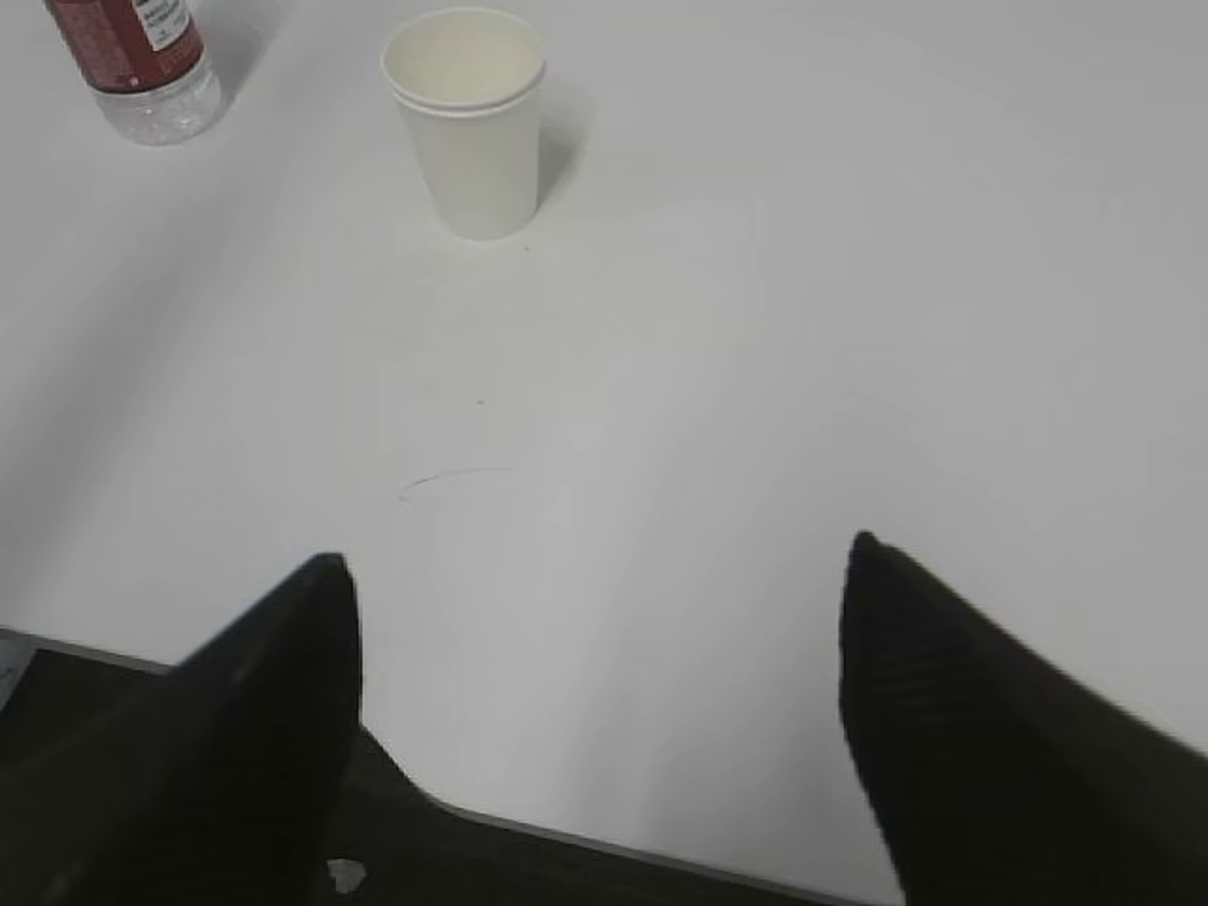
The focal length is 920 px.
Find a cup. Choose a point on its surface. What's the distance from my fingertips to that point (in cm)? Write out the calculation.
Where the fingertips would meet: pixel (599, 613), depth ≈ 12.1 cm
Cup: pixel (470, 119), depth ≈ 39.6 cm
Ahead = object depth - fingertip depth = 39.6 - 12.1 = 27.5 cm
Right of the fingertips ≈ -5.7 cm
Down from the fingertips ≈ -15.3 cm
Straight-line distance = sqrt(ahead^2 + right^2 + down^2) = sqrt(27.5^2 + (-5.7)^2 + (-15.3)^2) = 32.0 cm
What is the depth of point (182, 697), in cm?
8.3
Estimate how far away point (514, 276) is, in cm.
45.9
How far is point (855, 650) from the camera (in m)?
0.115
